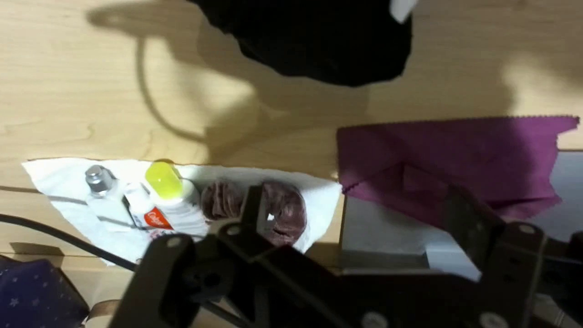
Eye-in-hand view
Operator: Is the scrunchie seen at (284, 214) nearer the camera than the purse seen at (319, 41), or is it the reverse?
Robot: The purse is nearer.
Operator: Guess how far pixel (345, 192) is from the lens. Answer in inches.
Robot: Roughly 11.0 inches.
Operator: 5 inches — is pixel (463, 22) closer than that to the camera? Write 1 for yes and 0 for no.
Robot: 0
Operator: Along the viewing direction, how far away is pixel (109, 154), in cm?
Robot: It's about 27.6 centimetres away.
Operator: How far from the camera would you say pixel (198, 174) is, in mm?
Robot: I'd estimate 281 millimetres.
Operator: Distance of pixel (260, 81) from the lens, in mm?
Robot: It's about 224 millimetres away.
